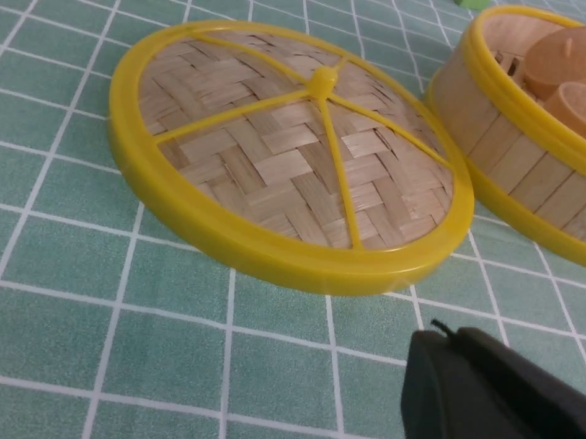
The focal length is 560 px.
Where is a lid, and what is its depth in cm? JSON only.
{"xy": [306, 160], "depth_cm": 27.9}
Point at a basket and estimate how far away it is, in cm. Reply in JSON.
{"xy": [546, 178], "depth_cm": 32.2}
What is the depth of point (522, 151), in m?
0.324
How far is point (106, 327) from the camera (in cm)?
21.5
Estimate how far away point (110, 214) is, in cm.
25.5
